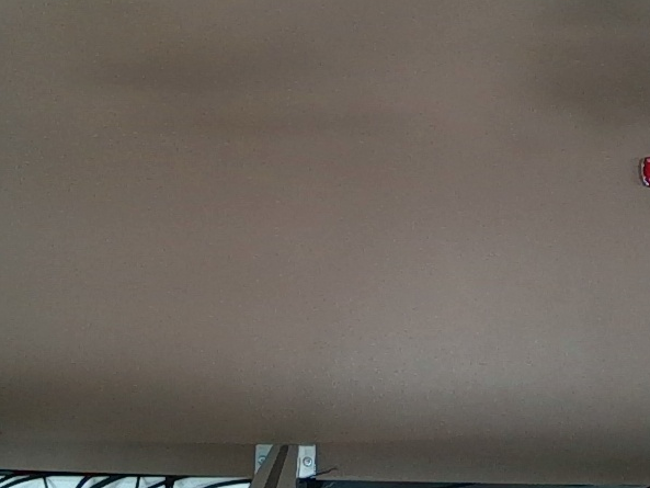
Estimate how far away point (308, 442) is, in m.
0.97
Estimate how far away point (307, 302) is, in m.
1.03
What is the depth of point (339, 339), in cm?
101.0
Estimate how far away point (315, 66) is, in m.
1.15
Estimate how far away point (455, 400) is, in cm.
98.3
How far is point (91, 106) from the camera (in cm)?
112.2
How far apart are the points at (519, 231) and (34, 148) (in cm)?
74.3
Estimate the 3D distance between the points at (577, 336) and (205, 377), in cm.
52.7
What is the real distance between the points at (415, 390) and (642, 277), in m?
0.37
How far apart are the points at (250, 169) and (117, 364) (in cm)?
33.6
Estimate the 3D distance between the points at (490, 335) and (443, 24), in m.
0.49
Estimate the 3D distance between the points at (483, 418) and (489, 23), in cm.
60.4
